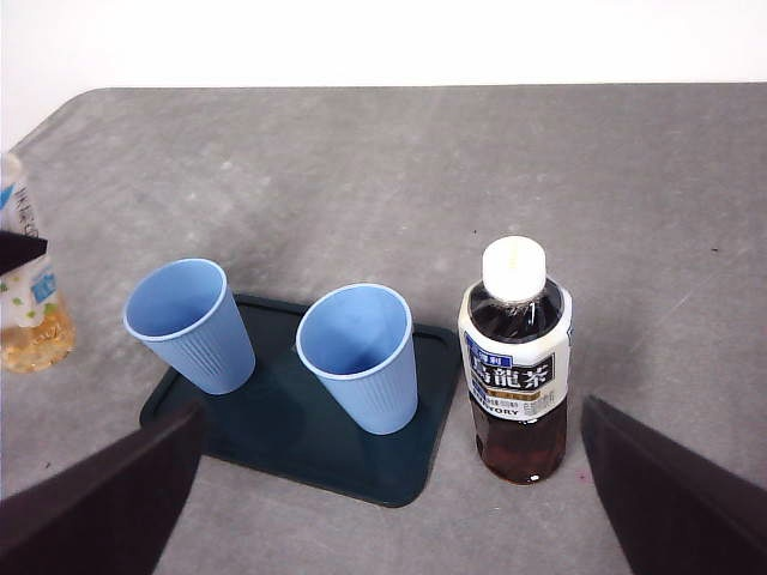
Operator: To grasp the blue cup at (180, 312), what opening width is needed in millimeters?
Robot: The blue cup at (180, 312) has a width of 75 mm.
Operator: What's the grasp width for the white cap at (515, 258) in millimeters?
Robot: Edge to edge, the white cap at (515, 258) spans 29 mm.
